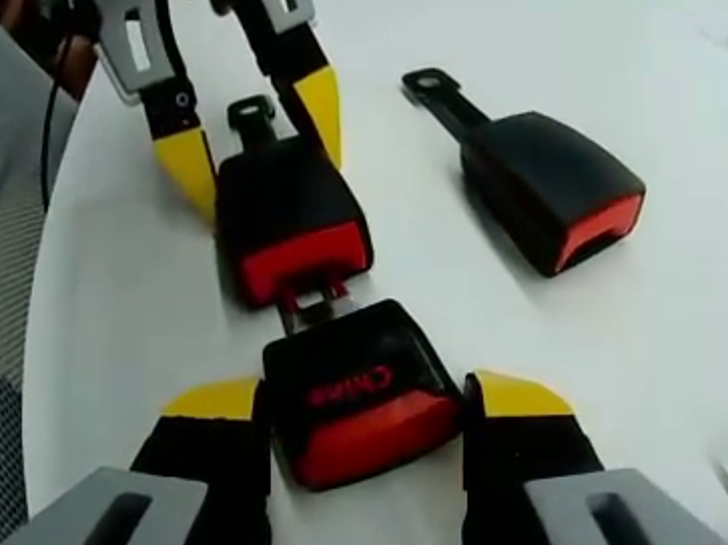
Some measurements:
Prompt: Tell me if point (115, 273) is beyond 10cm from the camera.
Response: Yes.

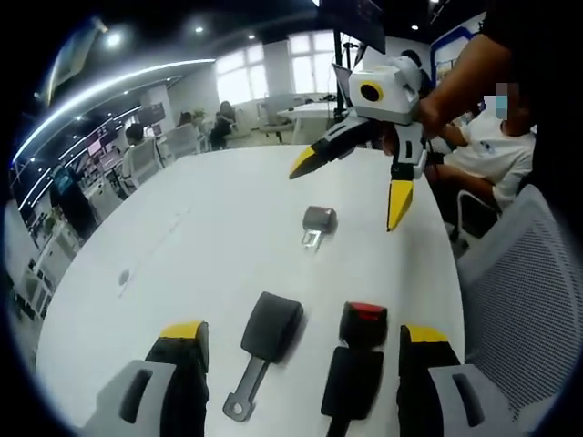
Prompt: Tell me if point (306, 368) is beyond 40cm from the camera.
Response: No.

